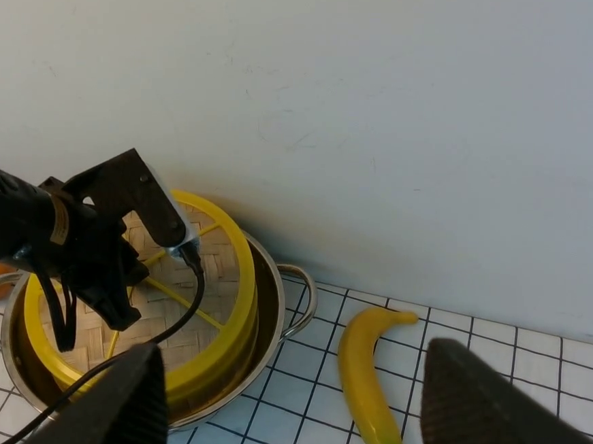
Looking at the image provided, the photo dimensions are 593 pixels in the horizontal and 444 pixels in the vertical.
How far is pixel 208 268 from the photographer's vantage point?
61.7 cm

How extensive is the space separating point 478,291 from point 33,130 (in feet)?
1.73

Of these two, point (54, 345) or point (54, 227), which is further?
point (54, 345)

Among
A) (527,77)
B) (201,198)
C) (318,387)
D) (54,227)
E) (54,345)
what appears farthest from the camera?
(201,198)

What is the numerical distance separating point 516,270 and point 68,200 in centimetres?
45.2

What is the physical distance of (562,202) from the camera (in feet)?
1.90

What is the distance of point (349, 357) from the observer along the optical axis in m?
0.63

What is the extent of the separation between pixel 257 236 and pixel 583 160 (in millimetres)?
347

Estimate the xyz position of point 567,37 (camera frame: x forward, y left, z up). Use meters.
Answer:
(0.473, -0.202, 0.138)

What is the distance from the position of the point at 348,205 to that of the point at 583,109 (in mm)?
236

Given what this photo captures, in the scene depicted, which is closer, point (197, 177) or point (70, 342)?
point (70, 342)

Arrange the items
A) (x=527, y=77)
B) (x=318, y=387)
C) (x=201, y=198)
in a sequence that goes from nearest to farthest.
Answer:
(x=527, y=77) < (x=318, y=387) < (x=201, y=198)

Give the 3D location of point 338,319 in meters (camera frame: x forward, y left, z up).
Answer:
(0.704, -0.048, -0.111)

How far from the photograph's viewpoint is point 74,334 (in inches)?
20.10

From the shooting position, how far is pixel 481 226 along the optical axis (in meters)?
0.62

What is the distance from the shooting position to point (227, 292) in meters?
0.60

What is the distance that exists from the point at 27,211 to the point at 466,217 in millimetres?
412

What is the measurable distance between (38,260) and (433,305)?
46.3 cm

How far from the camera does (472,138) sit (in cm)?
55.5

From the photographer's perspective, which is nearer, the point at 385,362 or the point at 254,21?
the point at 254,21

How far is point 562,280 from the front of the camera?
64.6 centimetres

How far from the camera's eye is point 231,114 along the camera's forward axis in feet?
1.98

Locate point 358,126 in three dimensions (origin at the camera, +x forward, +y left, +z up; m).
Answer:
(0.577, -0.058, 0.089)
